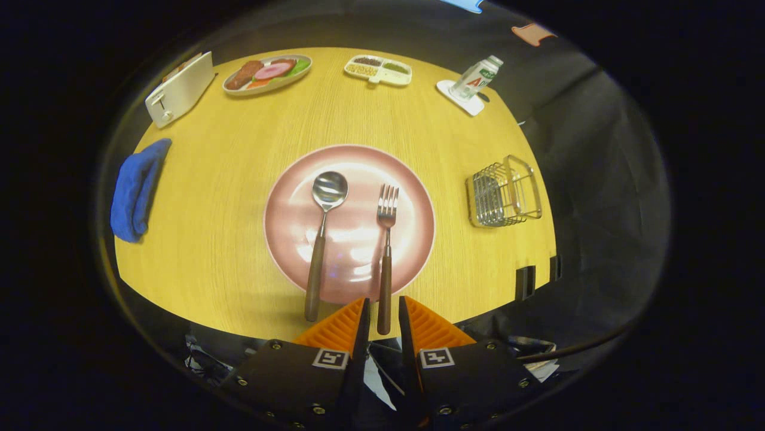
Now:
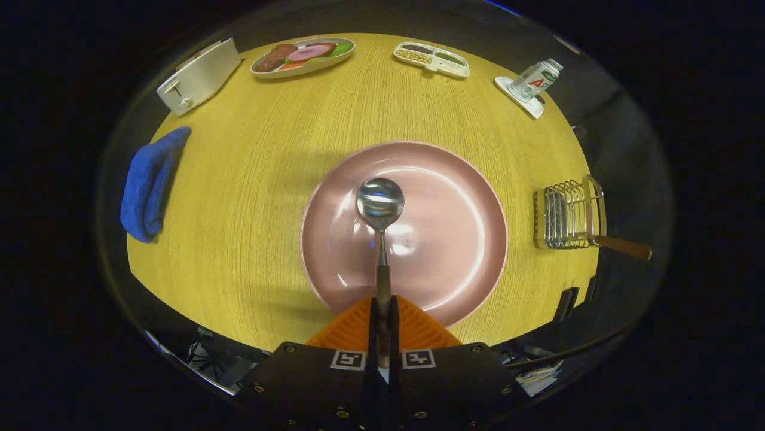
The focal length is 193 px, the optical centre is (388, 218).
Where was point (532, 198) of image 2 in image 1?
[463, 184]
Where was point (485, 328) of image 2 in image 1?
[436, 304]
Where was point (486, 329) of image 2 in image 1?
[437, 305]
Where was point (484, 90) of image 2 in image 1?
[424, 95]
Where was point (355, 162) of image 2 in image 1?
[302, 163]
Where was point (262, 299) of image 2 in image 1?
[234, 280]
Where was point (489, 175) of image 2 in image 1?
[419, 168]
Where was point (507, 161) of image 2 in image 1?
[439, 155]
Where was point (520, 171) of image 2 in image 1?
[452, 163]
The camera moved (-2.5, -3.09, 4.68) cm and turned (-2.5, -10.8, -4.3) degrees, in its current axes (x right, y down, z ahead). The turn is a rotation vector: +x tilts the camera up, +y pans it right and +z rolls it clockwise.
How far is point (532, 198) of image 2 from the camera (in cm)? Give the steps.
Same point in image 1: (463, 184)
Lens distortion: too large to triangulate
Depth ≈ 23.7 cm
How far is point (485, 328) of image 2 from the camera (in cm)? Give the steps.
Same point in image 1: (436, 304)
Lens distortion: too large to triangulate
Depth ≈ 19.1 cm
